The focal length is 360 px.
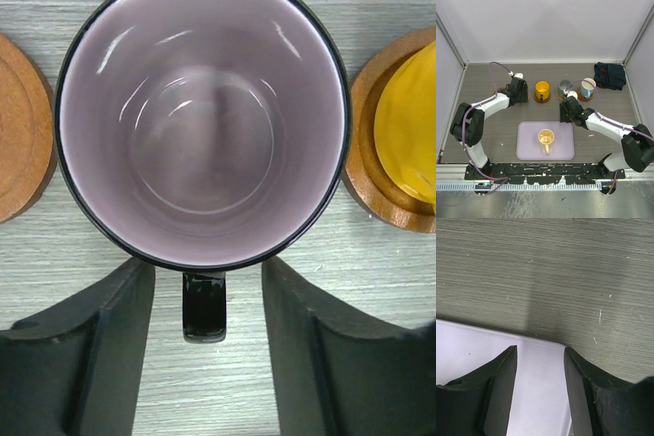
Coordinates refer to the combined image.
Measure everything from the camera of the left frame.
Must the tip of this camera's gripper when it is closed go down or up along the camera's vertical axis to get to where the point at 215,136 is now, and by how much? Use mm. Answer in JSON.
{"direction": "up", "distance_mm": 58}

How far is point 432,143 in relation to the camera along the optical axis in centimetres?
13.7

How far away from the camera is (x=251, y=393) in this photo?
216 millimetres

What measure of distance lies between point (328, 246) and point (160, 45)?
0.143 m

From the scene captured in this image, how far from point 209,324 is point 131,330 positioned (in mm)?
31

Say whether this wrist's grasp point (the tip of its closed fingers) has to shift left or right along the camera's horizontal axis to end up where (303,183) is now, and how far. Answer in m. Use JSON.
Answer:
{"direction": "right", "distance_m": 0.033}

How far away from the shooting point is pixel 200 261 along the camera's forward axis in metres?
0.112

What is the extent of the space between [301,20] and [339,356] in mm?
87

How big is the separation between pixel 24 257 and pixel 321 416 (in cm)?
18.2

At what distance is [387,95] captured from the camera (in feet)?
0.572

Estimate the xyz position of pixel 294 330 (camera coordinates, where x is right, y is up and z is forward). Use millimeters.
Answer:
(19, -29, 92)

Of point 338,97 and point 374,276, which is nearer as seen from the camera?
point 338,97

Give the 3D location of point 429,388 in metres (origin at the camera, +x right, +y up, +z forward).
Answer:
(0.025, -0.020, 0.042)

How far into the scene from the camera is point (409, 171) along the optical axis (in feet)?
0.531

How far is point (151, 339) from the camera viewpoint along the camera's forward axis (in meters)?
0.209

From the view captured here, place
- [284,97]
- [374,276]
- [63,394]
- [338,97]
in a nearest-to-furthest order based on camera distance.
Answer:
[63,394]
[338,97]
[284,97]
[374,276]

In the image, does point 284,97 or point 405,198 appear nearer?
point 284,97

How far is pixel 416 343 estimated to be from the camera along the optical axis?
0.043 meters

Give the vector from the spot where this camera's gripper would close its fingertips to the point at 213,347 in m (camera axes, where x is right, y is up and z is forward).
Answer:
(0.002, -0.060, 0.062)

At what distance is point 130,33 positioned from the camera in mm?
107

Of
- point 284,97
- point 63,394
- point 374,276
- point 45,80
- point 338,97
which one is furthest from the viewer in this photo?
point 374,276

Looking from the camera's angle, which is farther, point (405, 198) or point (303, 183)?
point (405, 198)

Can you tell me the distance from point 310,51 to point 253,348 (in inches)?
6.60

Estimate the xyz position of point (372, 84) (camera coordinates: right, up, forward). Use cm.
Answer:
(8.0, 7.0, 18.5)

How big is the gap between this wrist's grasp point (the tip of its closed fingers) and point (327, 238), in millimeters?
89

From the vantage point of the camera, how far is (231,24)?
0.359 ft

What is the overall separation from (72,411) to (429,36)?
22.2 centimetres
